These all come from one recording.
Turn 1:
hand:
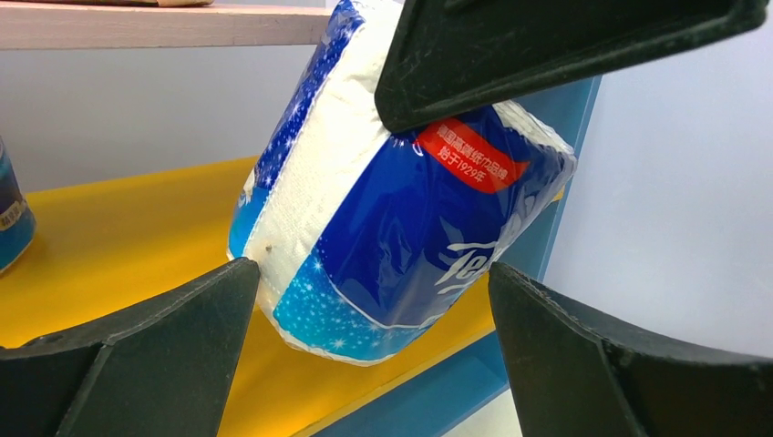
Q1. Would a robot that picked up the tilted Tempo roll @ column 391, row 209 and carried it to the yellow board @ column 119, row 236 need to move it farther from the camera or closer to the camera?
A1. farther

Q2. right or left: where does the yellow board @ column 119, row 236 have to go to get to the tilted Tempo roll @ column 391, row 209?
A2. right

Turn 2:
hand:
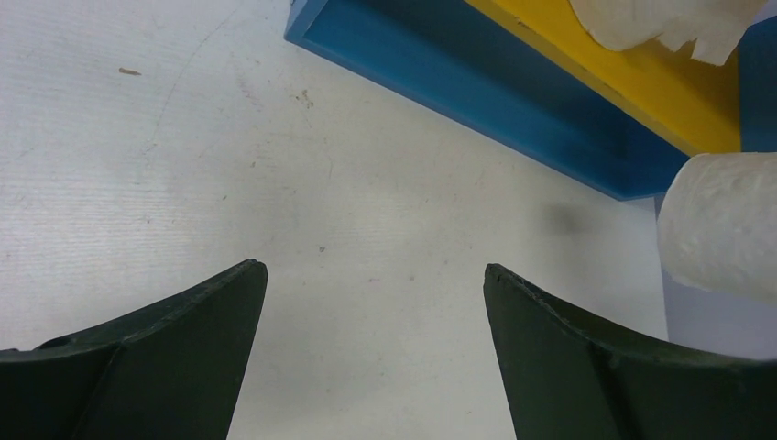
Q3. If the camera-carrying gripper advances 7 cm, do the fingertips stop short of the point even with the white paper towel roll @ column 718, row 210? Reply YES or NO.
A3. YES

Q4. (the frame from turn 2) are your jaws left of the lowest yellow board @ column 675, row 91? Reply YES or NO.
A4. YES

